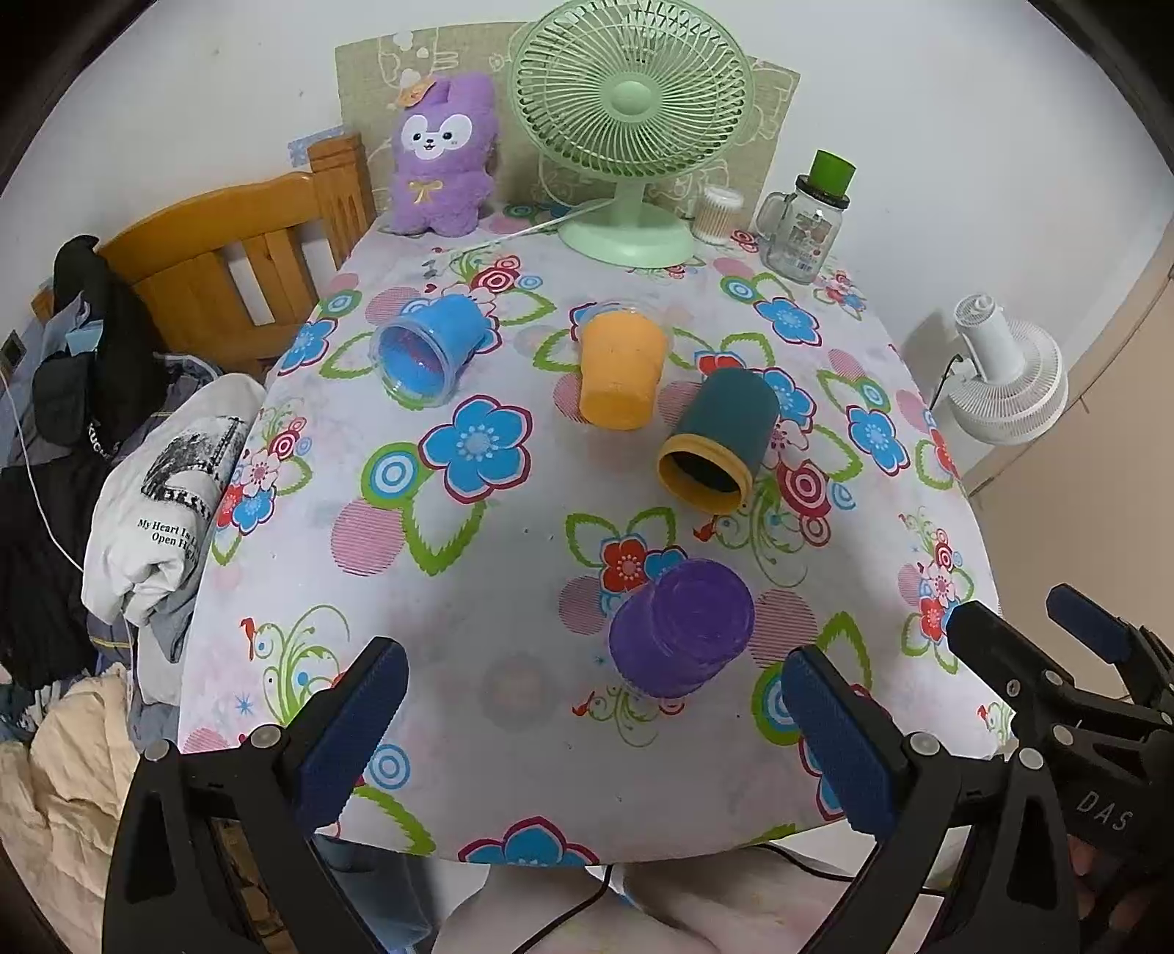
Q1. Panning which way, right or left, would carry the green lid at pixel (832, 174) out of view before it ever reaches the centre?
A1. left

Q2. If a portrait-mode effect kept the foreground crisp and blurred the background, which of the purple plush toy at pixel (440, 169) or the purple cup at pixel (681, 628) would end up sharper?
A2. the purple cup

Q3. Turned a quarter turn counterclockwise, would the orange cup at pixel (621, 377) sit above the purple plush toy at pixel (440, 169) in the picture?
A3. yes

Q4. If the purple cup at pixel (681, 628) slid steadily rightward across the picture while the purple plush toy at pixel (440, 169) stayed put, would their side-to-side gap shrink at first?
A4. no

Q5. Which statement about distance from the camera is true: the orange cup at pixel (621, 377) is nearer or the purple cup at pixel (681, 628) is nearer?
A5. the purple cup is nearer

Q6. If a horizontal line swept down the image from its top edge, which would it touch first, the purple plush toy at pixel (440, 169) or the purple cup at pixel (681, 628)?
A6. the purple plush toy

